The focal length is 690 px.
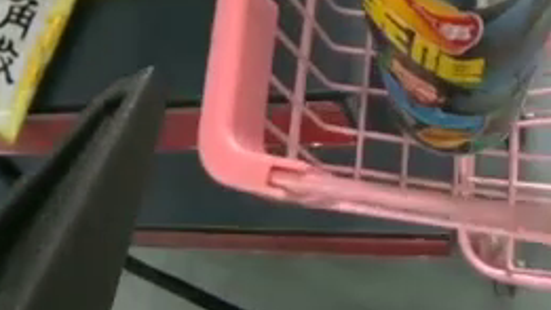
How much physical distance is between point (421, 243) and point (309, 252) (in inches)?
6.27

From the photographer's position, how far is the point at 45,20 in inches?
21.51

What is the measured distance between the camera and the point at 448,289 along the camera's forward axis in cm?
89.9

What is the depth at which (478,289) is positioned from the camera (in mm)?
883

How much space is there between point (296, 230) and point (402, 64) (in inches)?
25.95

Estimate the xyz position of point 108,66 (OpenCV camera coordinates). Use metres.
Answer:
(-0.124, -0.068, 0.544)

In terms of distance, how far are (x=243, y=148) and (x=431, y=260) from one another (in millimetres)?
723

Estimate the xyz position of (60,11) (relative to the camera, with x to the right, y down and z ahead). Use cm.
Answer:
(-15.9, -10.8, 54.4)

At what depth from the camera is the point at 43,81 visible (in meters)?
0.563

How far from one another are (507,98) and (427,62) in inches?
2.01

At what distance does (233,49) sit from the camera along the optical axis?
248 millimetres

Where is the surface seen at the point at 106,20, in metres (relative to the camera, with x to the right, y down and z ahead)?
(-0.128, -0.105, 0.554)

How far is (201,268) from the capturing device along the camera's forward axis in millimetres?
1054

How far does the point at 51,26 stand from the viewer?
54.4 centimetres

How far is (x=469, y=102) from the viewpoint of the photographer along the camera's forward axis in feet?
0.777

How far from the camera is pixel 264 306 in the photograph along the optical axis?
3.294 feet
